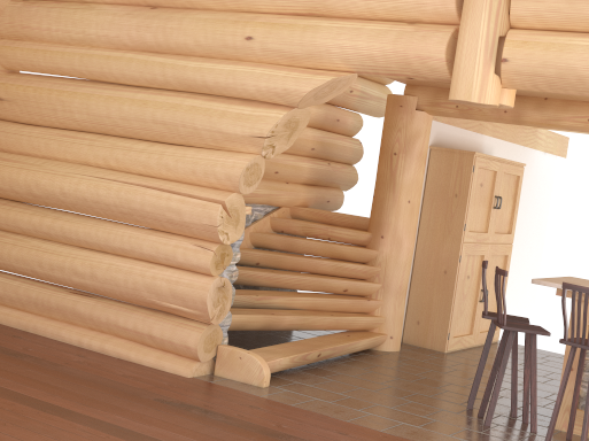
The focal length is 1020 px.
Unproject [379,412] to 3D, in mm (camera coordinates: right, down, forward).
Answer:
(709, 1599, 8542)

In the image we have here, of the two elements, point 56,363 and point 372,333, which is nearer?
point 56,363

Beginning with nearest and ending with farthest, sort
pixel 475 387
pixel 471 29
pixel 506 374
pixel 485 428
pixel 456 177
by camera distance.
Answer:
pixel 471 29 → pixel 485 428 → pixel 475 387 → pixel 506 374 → pixel 456 177

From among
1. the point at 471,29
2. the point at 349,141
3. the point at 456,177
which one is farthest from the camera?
the point at 349,141

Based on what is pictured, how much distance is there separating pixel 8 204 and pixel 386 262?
4.18 meters

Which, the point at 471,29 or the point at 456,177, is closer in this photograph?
the point at 471,29

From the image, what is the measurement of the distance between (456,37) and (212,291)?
9.75 ft

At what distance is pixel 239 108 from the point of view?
8.82 metres

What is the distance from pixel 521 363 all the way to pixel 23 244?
594 cm

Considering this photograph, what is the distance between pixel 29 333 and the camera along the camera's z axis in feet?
31.9

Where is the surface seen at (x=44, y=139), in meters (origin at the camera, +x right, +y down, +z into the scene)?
(-2.45, -0.79, 9.99)

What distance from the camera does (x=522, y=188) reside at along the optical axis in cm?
1539

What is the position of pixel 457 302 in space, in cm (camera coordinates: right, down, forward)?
(194, 98, 1214)

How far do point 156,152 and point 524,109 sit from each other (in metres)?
4.05

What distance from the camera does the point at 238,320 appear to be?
959 centimetres

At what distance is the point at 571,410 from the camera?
27.9ft

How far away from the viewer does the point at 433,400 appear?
368 inches

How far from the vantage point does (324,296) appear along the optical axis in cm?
1114

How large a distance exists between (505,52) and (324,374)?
3.79 m

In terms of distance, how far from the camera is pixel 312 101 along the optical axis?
851 centimetres

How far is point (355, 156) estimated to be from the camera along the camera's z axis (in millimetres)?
13161

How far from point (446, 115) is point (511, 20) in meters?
3.89

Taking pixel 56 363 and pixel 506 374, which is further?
pixel 506 374
